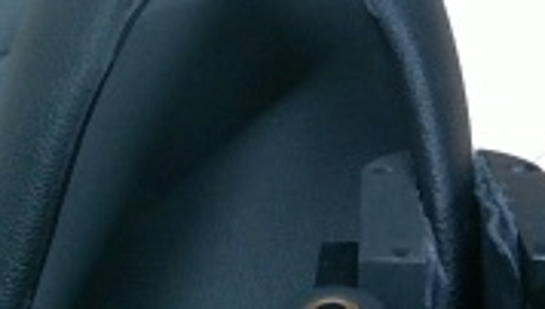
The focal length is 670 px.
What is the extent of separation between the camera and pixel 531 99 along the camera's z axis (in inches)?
6.75

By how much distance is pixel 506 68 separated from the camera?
0.575 feet

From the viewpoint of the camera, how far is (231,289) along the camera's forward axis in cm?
13.4

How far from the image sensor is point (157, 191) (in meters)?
0.139

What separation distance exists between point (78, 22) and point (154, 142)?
0.049 metres

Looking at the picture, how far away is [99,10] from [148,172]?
50 millimetres

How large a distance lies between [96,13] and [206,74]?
5.2cm

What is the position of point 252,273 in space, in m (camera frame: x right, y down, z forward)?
(-0.004, 0.024, 0.133)

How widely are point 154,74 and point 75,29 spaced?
2.04 inches

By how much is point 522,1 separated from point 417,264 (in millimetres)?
135

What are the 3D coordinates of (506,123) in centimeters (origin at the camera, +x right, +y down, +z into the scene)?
(6.2, -0.8, 16.9)

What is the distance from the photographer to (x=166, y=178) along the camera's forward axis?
0.459ft

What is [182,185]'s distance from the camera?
0.458 ft

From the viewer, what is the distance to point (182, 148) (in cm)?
14.2

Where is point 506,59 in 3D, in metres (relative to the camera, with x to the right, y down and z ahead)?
(0.064, -0.026, 0.176)

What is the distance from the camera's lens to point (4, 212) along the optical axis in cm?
9.2

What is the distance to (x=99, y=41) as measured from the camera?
0.095 meters
